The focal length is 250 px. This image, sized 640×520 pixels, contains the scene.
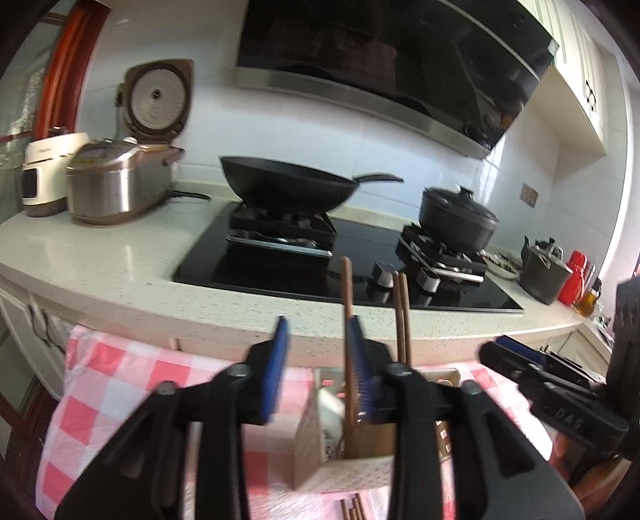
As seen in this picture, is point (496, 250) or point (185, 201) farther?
point (496, 250)

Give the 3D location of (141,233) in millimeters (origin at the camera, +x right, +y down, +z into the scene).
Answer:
(-370, -62, 416)

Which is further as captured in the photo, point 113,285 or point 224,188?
point 224,188

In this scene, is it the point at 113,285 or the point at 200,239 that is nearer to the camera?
the point at 113,285

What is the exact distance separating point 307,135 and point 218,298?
62.6 centimetres

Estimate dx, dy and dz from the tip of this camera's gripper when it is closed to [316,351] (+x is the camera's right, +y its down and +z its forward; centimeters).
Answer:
(-0.3, 8.0, 17.8)

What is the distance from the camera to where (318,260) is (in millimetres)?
479

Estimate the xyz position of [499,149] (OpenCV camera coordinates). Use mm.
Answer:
(818, -513, 807)

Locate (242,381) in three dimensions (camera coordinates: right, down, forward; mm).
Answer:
(-25, 38, 71)

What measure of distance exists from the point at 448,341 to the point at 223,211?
59.1 cm

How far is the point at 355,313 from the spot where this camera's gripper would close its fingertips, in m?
0.234

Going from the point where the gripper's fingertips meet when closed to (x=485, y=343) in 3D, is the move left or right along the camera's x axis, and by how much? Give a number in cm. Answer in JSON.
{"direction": "right", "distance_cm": 12.6}

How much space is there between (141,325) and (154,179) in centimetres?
40.1

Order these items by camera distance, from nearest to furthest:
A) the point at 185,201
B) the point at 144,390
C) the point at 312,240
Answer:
the point at 144,390
the point at 312,240
the point at 185,201

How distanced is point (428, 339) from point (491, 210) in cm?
96.9

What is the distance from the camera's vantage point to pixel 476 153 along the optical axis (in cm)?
72.1

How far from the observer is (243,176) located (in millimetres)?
407

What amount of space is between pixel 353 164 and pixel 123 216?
709 millimetres

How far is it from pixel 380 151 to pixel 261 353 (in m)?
0.841

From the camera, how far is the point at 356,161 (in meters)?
0.784

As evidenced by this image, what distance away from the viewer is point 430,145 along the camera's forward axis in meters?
0.783

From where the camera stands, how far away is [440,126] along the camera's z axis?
0.652 m

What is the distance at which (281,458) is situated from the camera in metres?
0.218

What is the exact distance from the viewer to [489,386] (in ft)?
1.202

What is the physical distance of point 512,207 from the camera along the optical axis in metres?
0.953

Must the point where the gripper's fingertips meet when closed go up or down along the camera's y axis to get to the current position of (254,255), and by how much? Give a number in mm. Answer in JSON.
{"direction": "up", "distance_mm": 50}

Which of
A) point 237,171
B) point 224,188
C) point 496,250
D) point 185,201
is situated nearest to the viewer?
point 237,171
